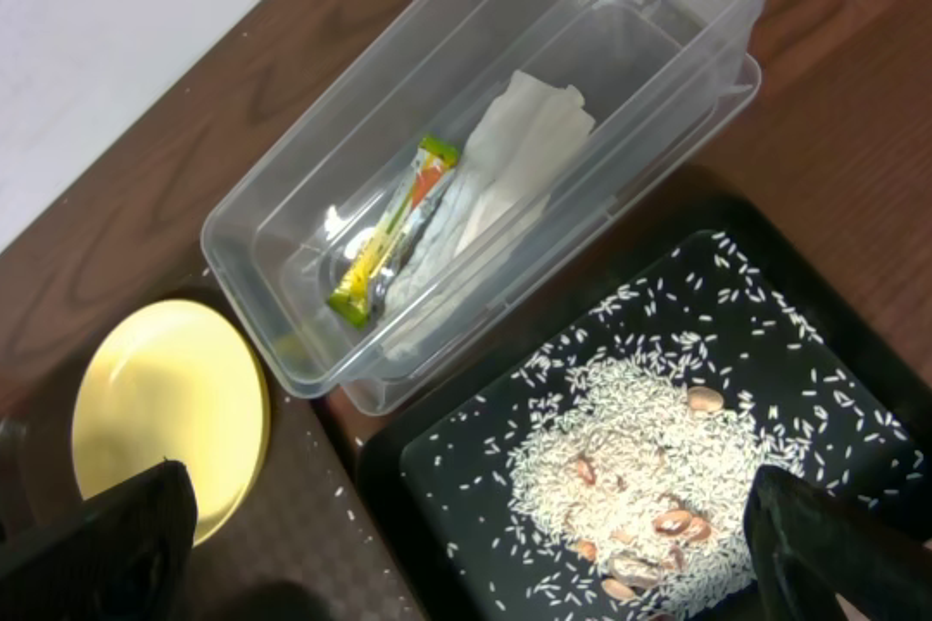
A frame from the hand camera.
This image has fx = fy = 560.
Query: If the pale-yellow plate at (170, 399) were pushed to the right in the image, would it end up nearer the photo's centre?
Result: yes
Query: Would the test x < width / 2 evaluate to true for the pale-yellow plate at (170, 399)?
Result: yes
